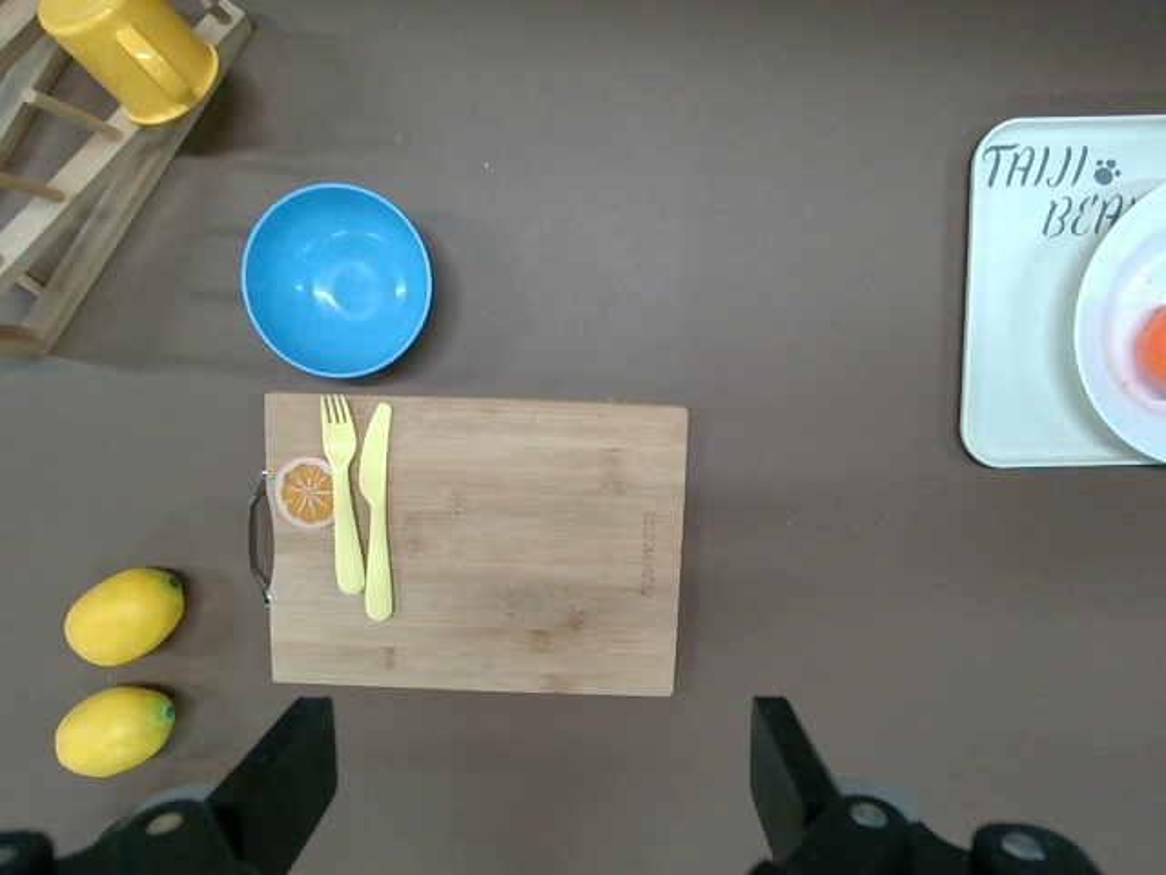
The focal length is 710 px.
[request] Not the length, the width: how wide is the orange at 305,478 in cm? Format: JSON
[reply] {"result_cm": 5}
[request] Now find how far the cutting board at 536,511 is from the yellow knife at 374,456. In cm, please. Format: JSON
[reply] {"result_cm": 13}
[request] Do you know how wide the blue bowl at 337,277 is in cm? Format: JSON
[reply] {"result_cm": 13}
